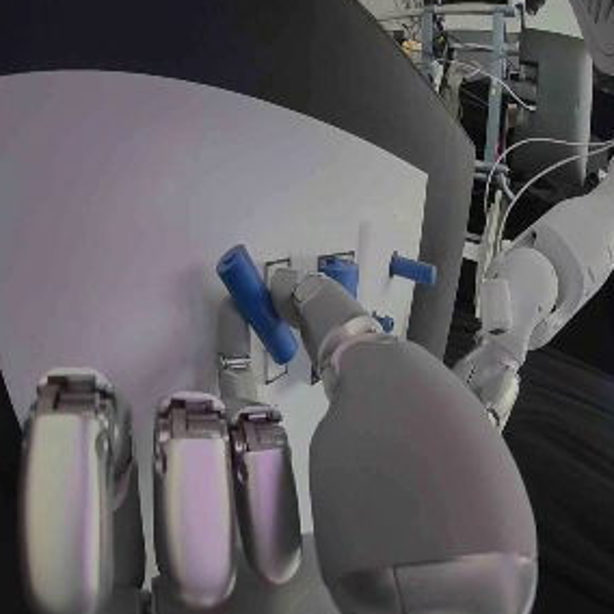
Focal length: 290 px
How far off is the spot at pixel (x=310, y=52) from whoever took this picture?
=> about 0.164 metres
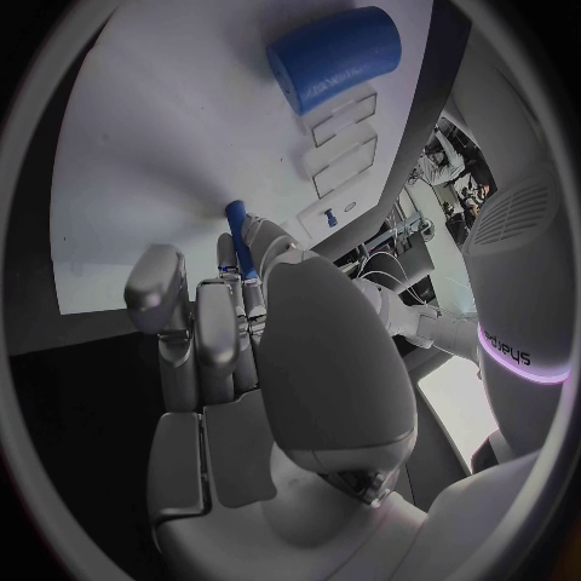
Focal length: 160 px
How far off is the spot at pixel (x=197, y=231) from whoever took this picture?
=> about 0.119 metres
